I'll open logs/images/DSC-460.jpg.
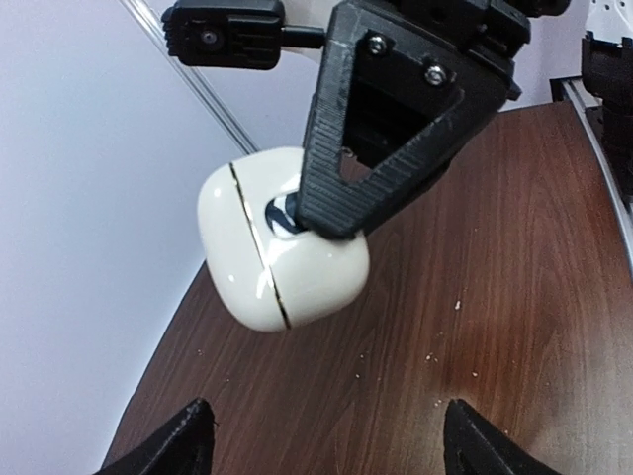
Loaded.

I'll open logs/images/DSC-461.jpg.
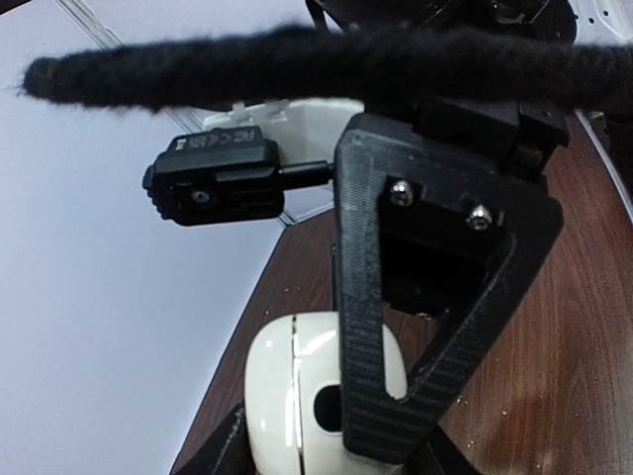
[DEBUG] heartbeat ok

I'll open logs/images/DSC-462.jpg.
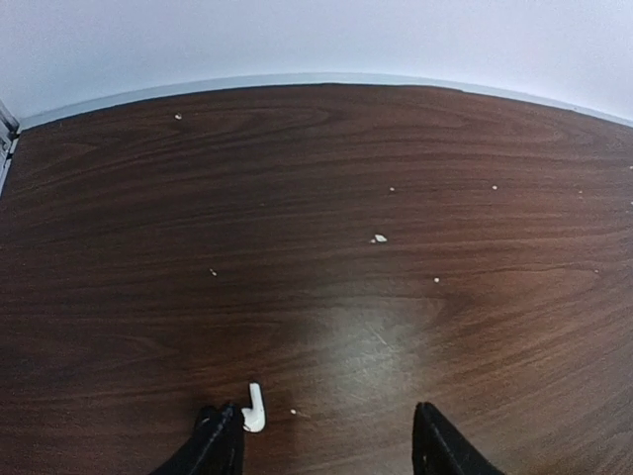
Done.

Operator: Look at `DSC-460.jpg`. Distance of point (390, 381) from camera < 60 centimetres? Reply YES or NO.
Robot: YES
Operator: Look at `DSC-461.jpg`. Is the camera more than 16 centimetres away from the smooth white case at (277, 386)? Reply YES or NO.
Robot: NO
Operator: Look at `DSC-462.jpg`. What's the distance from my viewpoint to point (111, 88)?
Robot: The depth is 27.6 centimetres.
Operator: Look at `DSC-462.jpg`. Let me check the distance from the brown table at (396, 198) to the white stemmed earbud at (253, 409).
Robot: I'd say 19.5 centimetres.
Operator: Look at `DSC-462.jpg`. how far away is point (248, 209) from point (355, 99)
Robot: Just about 16.0 centimetres.
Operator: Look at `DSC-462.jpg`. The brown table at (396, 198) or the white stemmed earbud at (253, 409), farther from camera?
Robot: The more distant is the brown table.
